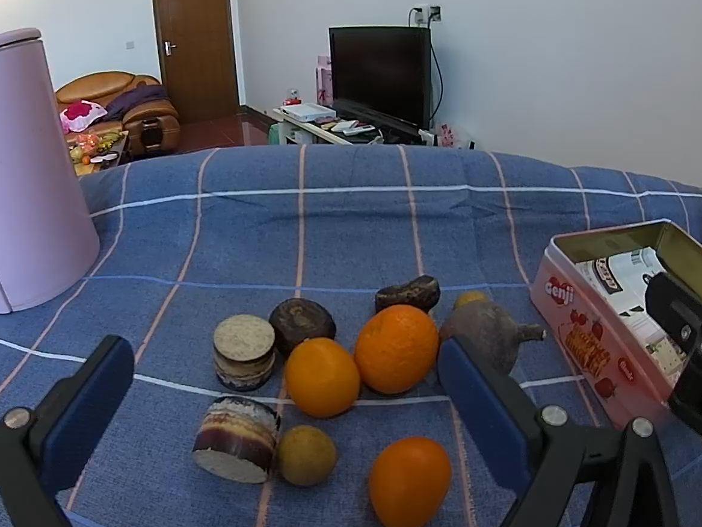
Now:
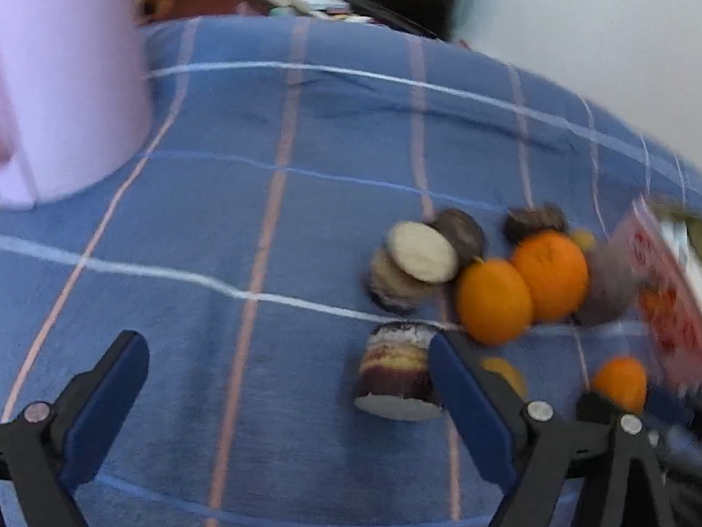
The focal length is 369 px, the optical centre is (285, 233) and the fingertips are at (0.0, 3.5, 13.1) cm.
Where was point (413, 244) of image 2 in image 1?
[233, 332]
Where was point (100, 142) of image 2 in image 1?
[52, 267]
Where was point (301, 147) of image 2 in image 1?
[196, 264]
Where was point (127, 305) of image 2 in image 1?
[50, 379]
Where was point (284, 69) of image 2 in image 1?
[189, 200]
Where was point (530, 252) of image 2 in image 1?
[367, 327]
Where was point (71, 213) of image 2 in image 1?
[31, 319]
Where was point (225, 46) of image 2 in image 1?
[149, 186]
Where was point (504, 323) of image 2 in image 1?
[324, 395]
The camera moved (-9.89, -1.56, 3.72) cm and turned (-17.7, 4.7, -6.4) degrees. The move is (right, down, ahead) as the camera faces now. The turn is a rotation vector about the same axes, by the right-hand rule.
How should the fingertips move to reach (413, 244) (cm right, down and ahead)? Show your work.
In image 1: (233, 332)
Lens distortion: small
With the camera's turn undone = (233, 332) rotated by (17.7, -4.7, 6.4) degrees = (199, 209)
Parallax in x = 199 - 413 = -214 px
Pixels from centre = 199 - 285 = -86 px
Depth = (focal length * move right - pixels from centre * move ahead) / parallax = (369 * (-9.89) - (-86) * 3.72) / (-214) = (-3649.41 - (-319.92)) / (-214) = -3329.49 / (-214) = 15.6 cm
Right of the camera ≈ 5.7 cm
Down from the camera ≈ 0.5 cm
From the fingertips = (right, down, depth) - fingertips = (5.7, 0.5, 15.6) - (0.0, 3.5, 13.1) = (5.7, -3.0, 2.5) cm
Is that point where the fingertips would close? no
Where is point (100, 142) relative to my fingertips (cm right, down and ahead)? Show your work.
In image 1: (52, 267)
Lens distortion: too large to triangulate
Depth ≈ 19.7 cm
Right of the camera ≈ -11.1 cm
Down from the camera ≈ -5.4 cm
From the fingertips = (right, down, depth) - fingertips = (-11.1, -5.4, 19.7) - (0.0, 3.5, 13.1) = (-11.1, -8.9, 6.6) cm
Is that point where the fingertips would close? no
